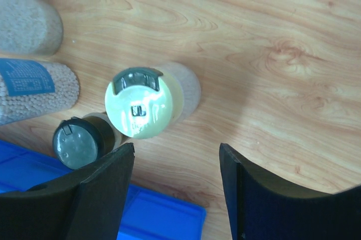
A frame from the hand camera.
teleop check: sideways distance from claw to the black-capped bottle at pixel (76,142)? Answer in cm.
left: 7.2 centimeters

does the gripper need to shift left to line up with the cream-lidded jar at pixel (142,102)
yes

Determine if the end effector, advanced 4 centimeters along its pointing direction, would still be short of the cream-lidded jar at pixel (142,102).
no

